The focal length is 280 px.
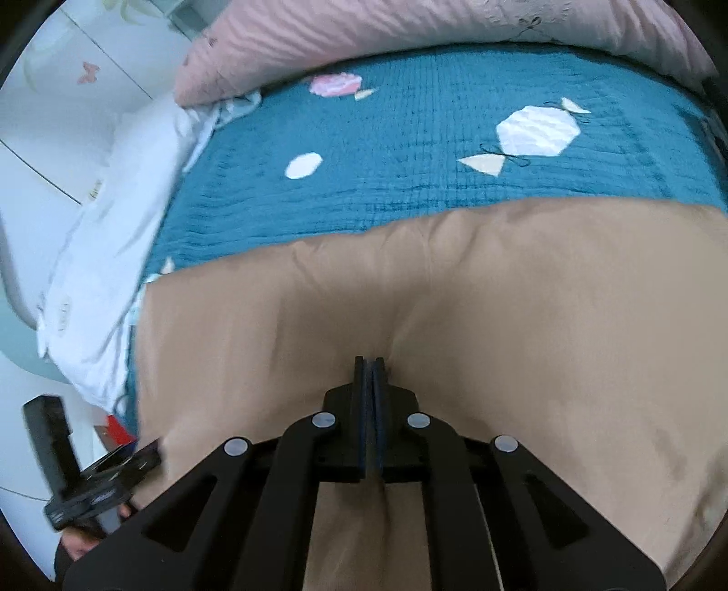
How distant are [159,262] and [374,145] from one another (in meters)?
0.336

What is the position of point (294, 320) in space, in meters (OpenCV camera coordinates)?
(-0.037, 0.013, 0.148)

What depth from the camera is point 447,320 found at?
0.423 ft

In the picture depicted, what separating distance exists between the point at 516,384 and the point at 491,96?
0.279m

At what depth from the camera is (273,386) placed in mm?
137

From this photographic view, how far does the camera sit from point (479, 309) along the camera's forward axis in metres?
0.124

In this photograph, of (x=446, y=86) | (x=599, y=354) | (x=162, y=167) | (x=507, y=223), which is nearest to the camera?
(x=599, y=354)

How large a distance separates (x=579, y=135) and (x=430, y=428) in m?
0.275

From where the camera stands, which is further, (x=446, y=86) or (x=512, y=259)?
(x=446, y=86)

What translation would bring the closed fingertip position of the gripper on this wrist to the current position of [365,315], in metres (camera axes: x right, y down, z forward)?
(0.000, -0.027, 0.014)

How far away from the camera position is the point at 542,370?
104 mm

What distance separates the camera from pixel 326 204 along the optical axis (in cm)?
23.9

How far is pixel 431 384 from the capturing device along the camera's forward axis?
120mm

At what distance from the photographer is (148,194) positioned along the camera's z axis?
0.346 m

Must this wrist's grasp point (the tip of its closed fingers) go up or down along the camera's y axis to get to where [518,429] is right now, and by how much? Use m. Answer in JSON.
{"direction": "down", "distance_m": 0.021}

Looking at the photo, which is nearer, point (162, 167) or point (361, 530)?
point (361, 530)

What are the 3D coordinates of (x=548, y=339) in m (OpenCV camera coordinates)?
(0.085, 0.020, 0.107)

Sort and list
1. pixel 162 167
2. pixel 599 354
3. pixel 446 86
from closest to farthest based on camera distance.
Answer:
pixel 599 354
pixel 446 86
pixel 162 167

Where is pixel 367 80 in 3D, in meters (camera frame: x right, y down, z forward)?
(0.005, -0.289, 0.296)

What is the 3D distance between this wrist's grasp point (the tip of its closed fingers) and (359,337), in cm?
1.9

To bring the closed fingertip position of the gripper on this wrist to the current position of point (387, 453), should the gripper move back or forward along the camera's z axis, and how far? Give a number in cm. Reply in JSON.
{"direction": "back", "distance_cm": 6.1}

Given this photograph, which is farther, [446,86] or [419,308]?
[446,86]

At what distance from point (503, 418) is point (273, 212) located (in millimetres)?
259

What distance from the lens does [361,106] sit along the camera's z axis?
0.277 meters

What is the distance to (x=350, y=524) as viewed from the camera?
0.098 meters

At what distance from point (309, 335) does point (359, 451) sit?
0.271ft

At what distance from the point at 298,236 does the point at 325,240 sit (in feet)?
0.277
